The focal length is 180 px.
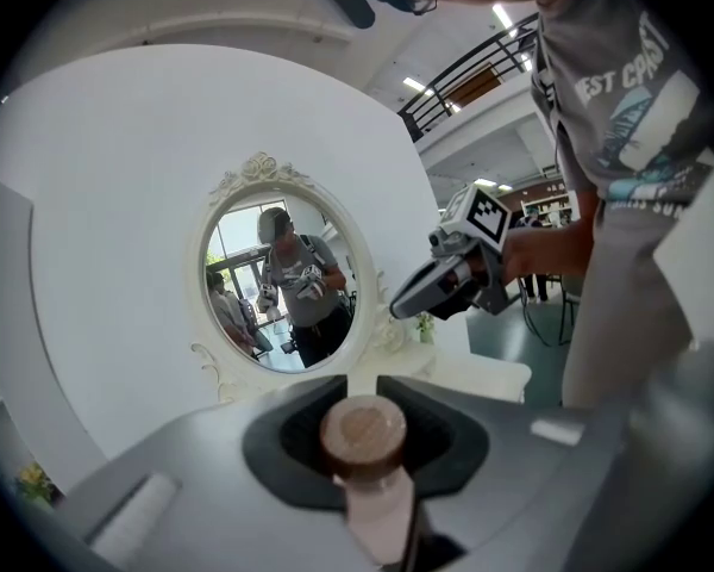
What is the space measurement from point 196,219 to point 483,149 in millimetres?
4080

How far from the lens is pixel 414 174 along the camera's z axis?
88.8cm

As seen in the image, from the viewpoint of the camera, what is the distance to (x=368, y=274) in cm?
62.5

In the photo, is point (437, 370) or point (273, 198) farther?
point (437, 370)

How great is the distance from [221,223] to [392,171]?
757mm

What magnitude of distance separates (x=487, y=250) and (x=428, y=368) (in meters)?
0.525

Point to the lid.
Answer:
[363,434]

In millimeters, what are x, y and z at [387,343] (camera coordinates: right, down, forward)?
(113, 215, 643)

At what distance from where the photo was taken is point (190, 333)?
1.137ft

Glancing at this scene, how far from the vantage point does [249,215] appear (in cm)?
47.0

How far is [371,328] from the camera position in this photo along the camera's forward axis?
623 mm

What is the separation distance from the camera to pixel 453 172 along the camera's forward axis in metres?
3.539

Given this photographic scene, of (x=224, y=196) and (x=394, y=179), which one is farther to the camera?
(x=394, y=179)

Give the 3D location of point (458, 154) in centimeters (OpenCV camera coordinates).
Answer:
(169.8, -219.6, 235.8)

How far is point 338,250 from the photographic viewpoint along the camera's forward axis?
61.5cm

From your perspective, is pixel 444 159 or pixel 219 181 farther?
pixel 444 159

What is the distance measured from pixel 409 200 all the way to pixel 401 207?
97 mm

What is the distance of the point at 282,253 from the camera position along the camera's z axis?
0.530 meters
